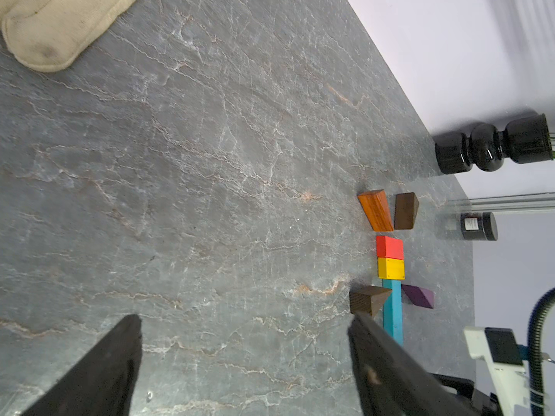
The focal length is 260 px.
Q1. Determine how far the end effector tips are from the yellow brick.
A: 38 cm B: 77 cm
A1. A

